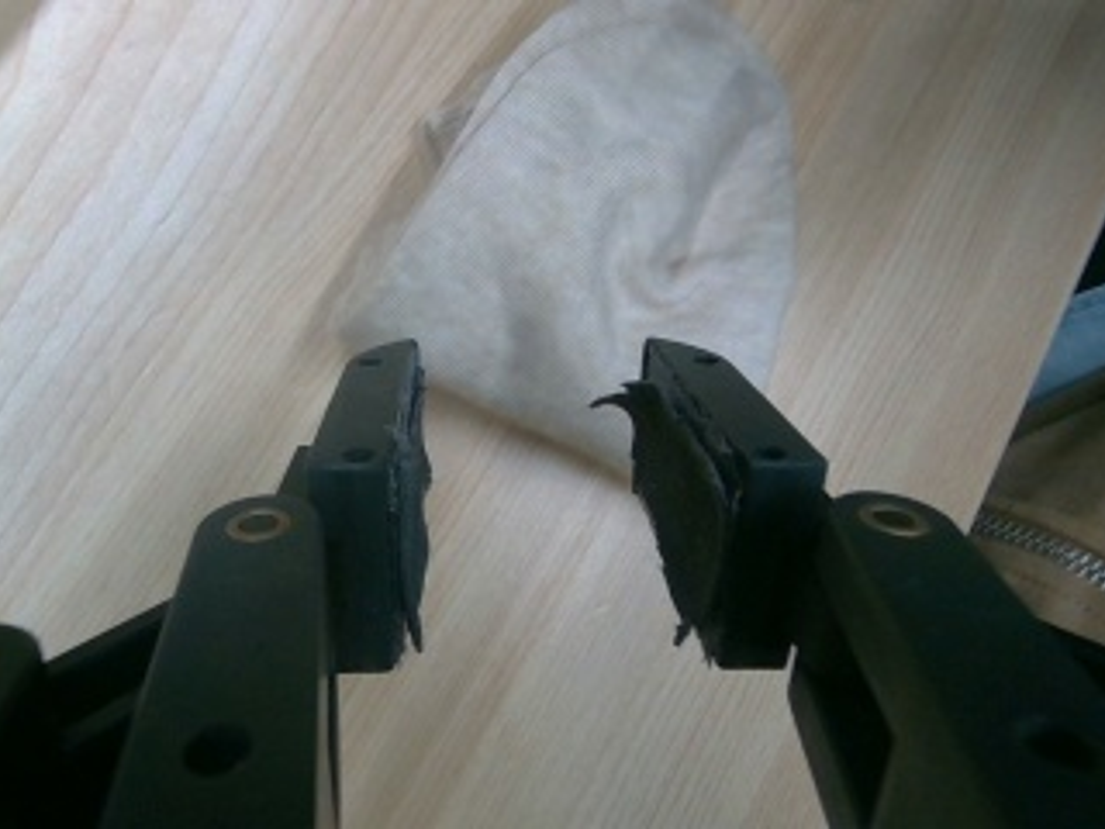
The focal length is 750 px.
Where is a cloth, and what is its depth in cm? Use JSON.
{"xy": [595, 236], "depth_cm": 14.6}
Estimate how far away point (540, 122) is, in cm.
14.5
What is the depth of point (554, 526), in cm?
16.2
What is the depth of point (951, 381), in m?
0.186
